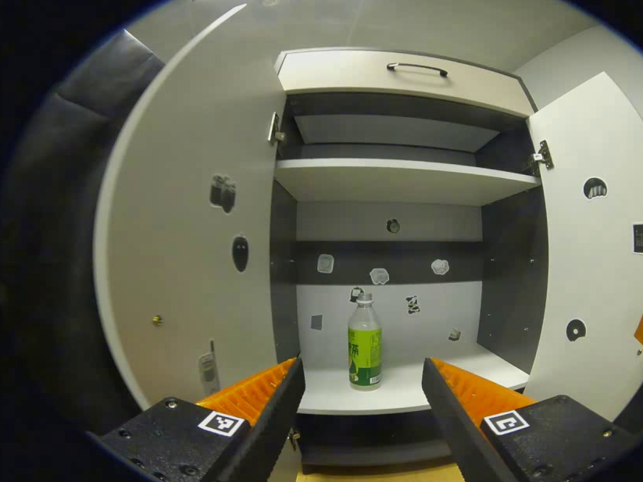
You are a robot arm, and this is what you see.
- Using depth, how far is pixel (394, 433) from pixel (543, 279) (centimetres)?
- 52.4 centimetres
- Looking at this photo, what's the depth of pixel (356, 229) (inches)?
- 23.9 inches
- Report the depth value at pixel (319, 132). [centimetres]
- 56.4 centimetres
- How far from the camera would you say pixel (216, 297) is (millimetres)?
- 200 millimetres
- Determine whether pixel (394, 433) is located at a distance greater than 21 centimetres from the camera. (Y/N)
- Y
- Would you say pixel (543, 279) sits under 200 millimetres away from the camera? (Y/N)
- N
